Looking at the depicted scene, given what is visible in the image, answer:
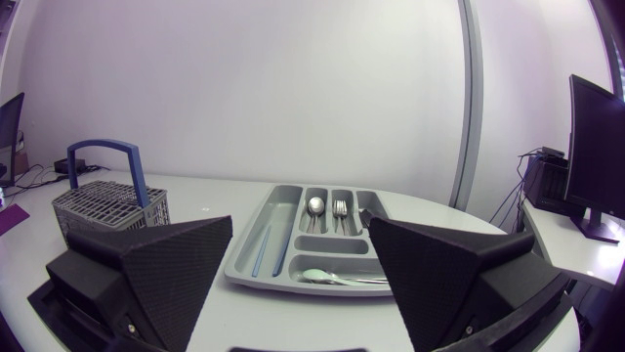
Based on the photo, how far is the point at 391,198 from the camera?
0.688 metres

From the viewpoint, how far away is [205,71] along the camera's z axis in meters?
0.709

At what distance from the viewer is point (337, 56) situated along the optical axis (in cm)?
71.2

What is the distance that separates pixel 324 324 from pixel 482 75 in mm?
768

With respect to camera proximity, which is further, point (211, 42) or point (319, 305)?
point (211, 42)

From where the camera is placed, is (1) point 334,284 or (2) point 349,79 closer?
(1) point 334,284

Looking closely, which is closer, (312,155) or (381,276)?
(381,276)

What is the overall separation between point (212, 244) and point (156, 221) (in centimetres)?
31.2

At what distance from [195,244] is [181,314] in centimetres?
2.6

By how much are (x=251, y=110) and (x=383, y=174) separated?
546 millimetres

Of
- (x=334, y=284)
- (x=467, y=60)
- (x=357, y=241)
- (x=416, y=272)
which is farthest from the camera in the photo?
(x=467, y=60)

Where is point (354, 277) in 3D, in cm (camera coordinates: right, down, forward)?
(8.3, 18.1, 32.0)

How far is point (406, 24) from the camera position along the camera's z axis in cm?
68.0

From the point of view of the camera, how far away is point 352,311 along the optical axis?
0.827 ft

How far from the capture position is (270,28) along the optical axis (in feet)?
2.226

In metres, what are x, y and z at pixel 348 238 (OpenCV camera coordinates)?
(0.078, 0.128, 0.369)

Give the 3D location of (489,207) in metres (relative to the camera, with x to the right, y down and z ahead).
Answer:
(1.016, 0.234, 0.878)

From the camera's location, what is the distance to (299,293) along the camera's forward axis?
0.287 meters

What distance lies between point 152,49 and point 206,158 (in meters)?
0.533

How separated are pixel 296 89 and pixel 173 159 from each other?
55.7 cm

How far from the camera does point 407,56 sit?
714mm

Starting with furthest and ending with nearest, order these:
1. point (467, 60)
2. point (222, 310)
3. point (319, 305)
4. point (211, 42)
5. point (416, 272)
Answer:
point (211, 42)
point (467, 60)
point (319, 305)
point (222, 310)
point (416, 272)

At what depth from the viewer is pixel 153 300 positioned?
0.138 feet
